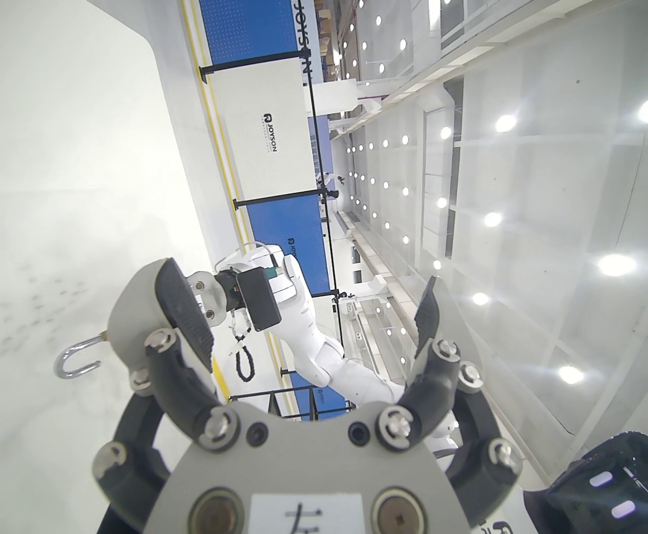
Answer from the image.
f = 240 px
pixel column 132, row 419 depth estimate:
0.070 m.
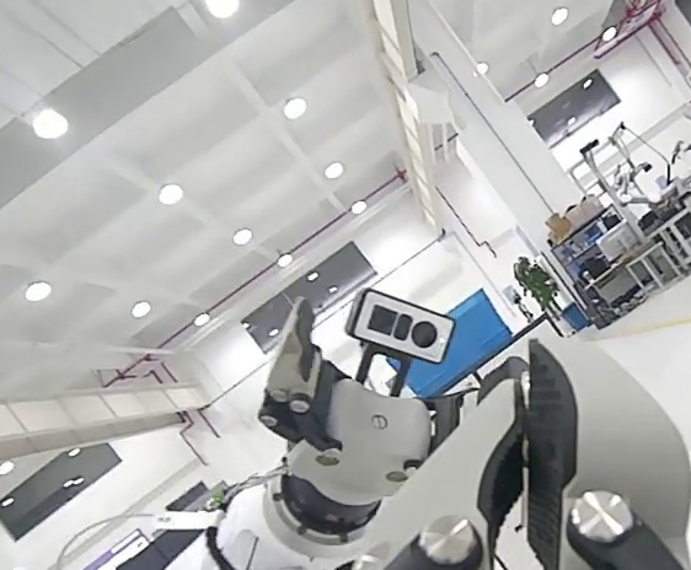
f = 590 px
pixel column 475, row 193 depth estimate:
6.467 m.
